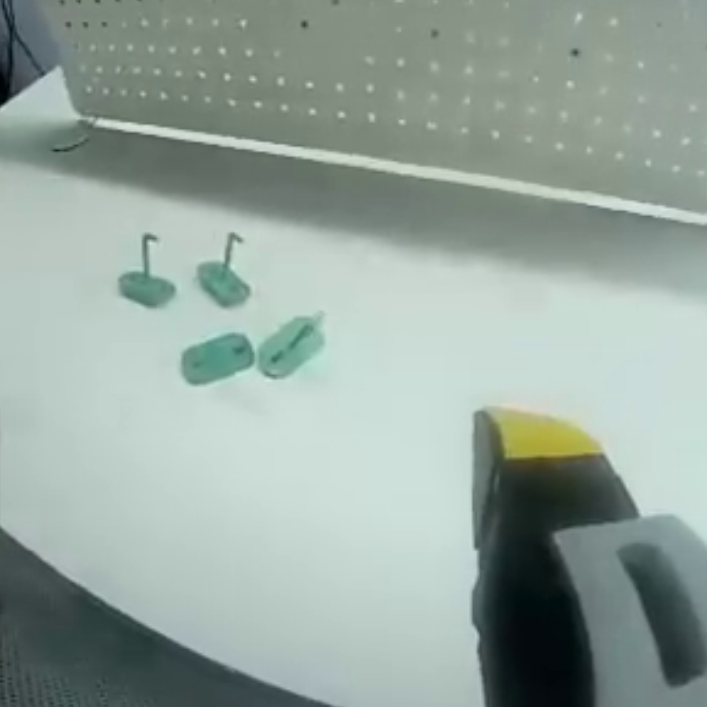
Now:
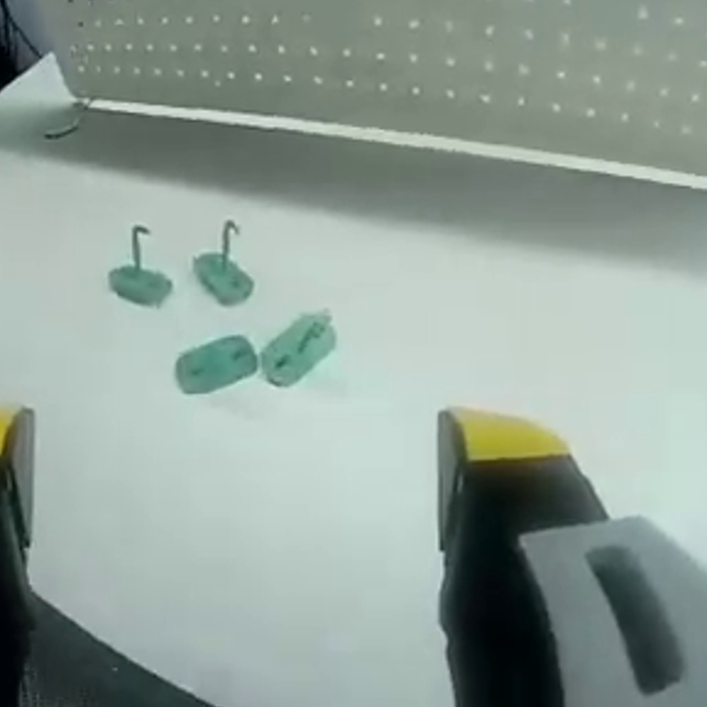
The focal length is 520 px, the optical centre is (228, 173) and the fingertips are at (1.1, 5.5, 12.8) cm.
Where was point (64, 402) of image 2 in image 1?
[74, 390]
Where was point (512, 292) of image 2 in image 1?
[486, 303]
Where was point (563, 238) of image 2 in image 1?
[532, 257]
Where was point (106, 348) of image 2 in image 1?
[114, 343]
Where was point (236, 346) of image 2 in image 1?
[236, 342]
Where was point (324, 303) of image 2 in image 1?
[318, 307]
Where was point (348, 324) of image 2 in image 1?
[338, 327]
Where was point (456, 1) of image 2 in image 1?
[440, 43]
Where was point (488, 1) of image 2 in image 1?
[468, 43]
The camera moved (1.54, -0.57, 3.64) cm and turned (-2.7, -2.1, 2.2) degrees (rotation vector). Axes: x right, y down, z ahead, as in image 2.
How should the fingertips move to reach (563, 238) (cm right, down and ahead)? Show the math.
In image 1: (532, 257)
Lens distortion: large, but it mostly cancels out here
With the camera's turn undone = (532, 257) rotated by (2.7, 2.1, -2.2) degrees = (559, 221)
Parallax in y = 221 - 238 = -17 px
Pixels from centre = 221 - 173 = 48 px
Depth = (focal length * move down - pixels from centre * move ahead) / parallax = (520 * (-0.57) - 48 * 3.64) / (-17) = (-296.4 - 174.72) / (-17) = -471.12 / (-17) = 27.7 cm
Right of the camera ≈ 21.2 cm
Down from the camera ≈ 4.1 cm
Offset = (right, down, depth) - fingertips = (21.2, 4.1, 27.7) - (1.1, 5.5, 12.8) = (20.1, -1.4, 14.9) cm
Between the fingers? no
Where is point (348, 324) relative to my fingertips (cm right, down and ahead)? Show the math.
In image 1: (338, 327)
Lens distortion: small
With the camera's turn undone = (338, 327) rotated by (2.7, 2.1, -2.2) degrees = (362, 297)
Parallax in y = 297 - 324 = -27 px
Pixels from centre = 297 - 173 = 124 px
Depth = (focal length * move down - pixels from centre * move ahead) / parallax = (520 * (-0.57) - 124 * 3.64) / (-27) = (-296.4 - 451.36) / (-27) = -747.76 / (-27) = 27.7 cm
Right of the camera ≈ 6.7 cm
Down from the camera ≈ 8.5 cm
Offset = (right, down, depth) - fingertips = (6.7, 8.5, 27.7) - (1.1, 5.5, 12.8) = (5.6, 3.0, 14.9) cm
Between the fingers? no
